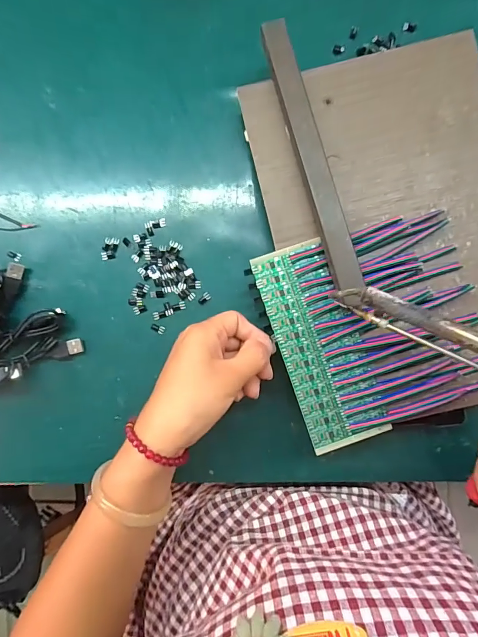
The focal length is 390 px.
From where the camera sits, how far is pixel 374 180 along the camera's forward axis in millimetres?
323

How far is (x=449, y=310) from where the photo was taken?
31.8cm

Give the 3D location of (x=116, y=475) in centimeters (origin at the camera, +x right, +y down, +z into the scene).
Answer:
(-8.7, 11.1, 27.6)

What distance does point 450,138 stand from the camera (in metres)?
0.323

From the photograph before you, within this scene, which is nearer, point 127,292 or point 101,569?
point 101,569

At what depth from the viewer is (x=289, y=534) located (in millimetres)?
320

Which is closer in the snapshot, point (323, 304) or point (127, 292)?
point (323, 304)

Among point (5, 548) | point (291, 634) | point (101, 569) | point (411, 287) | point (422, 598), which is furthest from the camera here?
point (5, 548)

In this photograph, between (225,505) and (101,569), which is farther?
(225,505)

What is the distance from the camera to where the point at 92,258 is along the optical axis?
1.171 ft

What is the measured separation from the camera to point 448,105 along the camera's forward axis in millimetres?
322

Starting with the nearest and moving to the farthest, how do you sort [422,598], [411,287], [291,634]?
[291,634] < [422,598] < [411,287]

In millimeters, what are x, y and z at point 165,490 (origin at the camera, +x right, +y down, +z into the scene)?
(-56, 131, 298)

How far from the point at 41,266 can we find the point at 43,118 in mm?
137

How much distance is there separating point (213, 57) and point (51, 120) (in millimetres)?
160

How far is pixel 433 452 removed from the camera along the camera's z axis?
13.70 inches

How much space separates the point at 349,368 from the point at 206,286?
143 millimetres

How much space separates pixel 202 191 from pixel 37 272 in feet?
0.553

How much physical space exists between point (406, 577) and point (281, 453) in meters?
0.148

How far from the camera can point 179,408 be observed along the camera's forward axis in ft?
0.871

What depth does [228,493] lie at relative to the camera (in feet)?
1.238

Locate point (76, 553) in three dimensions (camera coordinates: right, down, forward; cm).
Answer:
(-11.5, 16.7, 27.8)

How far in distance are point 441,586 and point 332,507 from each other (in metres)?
0.104
